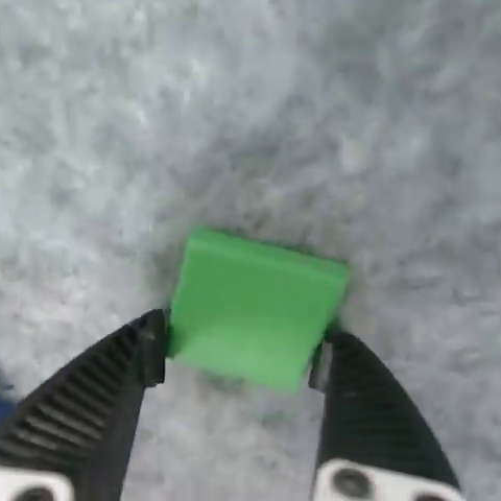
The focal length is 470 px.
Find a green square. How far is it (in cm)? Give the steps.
Location: (255, 303)
Endpoints: (176, 293), (325, 329)
Span in the image = √((325 - 176)² + (329 - 293)²) = 153 px
True span ≈ 3.6 cm
Depth = focal length × true span / span in the image = 470 × 3.6 / 153 = 11.1 cm
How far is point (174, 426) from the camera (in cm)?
13.8
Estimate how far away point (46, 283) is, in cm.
11.7
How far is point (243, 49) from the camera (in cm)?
8.8
